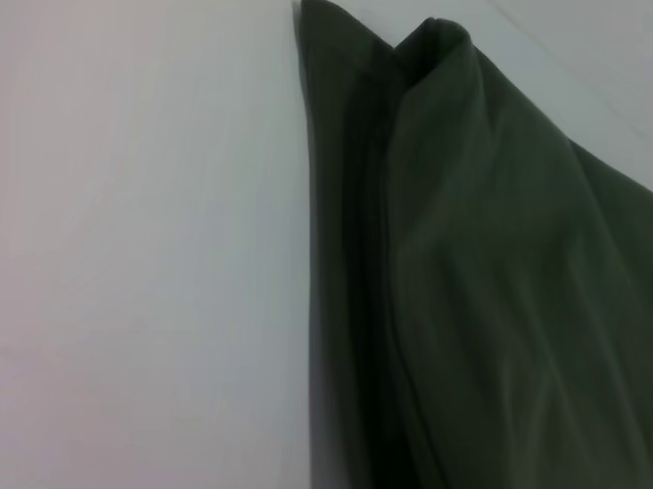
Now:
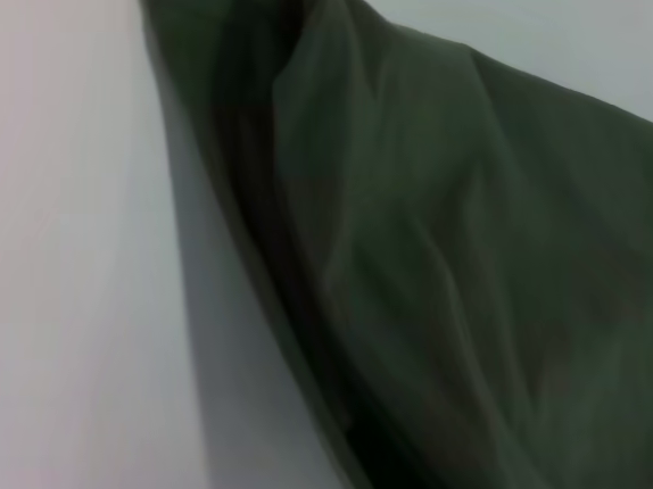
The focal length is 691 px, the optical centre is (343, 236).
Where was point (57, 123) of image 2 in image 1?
[157, 421]
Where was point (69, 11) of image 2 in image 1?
[193, 293]
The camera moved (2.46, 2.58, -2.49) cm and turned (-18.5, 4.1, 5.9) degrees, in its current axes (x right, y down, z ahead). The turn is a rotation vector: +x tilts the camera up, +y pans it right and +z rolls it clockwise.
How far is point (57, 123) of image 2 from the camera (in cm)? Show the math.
Match in image 1: (157, 421)
Lens distortion: small
Without the rotation = (157, 421) rotated by (18.5, -4.1, -5.9) degrees = (119, 216)
Parallax in y = 216 - 123 = 93 px
Pixels from centre = 216 - 236 = -20 px
Depth = (focal length · move down - pixels from centre · move ahead) / parallax = (691 · 2.58 - (-20) · (-2.49)) / 93 = (1782.78 - 49.8) / 93 = 1732.98 / 93 = 18.6 cm
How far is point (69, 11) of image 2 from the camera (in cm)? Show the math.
Match in image 1: (193, 293)
Lens distortion: small
Without the rotation = (193, 293) rotated by (18.5, -4.1, -5.9) degrees = (131, 84)
Parallax in y = 84 - 11 = 73 px
Pixels from centre = 84 - 236 = -152 px
Depth = (focal length · move down - pixels from centre · move ahead) / parallax = (691 · 2.58 - (-152) · (-2.49)) / 73 = (1782.78 - 378.48) / 73 = 1404.3 / 73 = 19.2 cm
